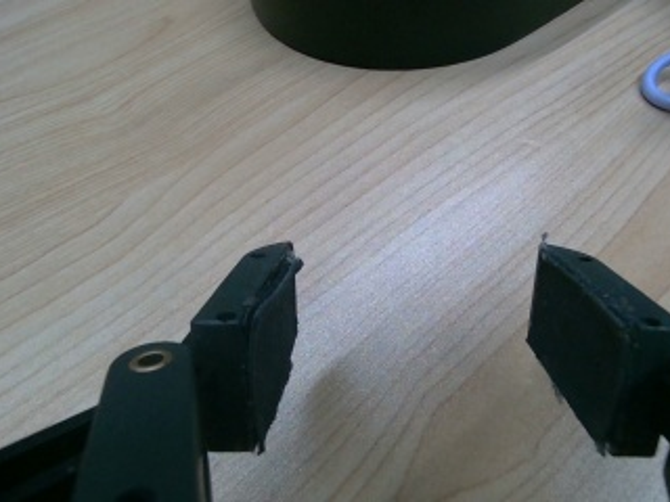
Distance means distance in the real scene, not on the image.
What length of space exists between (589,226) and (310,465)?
105 mm

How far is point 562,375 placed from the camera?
0.082 m

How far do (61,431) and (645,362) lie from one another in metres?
0.083

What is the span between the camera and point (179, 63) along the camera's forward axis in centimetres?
20.2

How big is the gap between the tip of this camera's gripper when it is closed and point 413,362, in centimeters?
2.4

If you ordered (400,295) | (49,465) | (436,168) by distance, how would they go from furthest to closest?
1. (436,168)
2. (400,295)
3. (49,465)

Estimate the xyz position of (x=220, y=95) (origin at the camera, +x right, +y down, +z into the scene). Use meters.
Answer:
(-0.046, -0.063, 0.187)

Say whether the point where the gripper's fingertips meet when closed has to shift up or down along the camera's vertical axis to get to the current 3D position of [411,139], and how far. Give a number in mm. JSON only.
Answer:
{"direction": "up", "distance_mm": 47}

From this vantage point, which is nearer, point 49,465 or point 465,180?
point 49,465

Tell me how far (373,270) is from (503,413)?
0.172ft

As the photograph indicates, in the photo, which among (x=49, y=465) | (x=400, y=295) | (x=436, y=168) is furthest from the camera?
(x=436, y=168)

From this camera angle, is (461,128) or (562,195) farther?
(461,128)

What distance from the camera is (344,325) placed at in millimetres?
127

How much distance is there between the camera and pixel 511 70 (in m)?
0.177

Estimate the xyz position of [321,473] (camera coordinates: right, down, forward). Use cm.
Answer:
(-0.3, 5.3, 10.7)

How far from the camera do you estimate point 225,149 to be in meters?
0.170

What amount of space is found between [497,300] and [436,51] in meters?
0.107

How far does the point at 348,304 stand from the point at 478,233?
0.151ft

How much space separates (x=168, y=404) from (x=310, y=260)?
0.083 m

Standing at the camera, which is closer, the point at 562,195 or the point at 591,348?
the point at 591,348

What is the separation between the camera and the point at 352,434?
11.1cm

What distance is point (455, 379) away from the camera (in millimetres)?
114

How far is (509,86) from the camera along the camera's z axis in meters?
0.171

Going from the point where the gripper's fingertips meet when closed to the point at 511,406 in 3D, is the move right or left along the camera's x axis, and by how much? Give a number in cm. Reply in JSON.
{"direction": "right", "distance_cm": 2.5}

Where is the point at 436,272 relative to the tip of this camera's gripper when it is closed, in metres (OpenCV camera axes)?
(0.011, 0.000, 0.020)

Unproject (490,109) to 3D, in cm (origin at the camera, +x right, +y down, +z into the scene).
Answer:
(5.9, -5.3, 16.6)

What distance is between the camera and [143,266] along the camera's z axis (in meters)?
0.145
